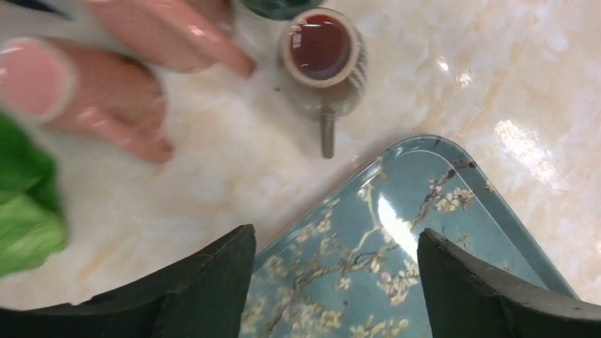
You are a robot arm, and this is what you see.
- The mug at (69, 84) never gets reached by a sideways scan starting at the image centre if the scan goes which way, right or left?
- right
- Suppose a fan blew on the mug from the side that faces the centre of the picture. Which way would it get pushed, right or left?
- left
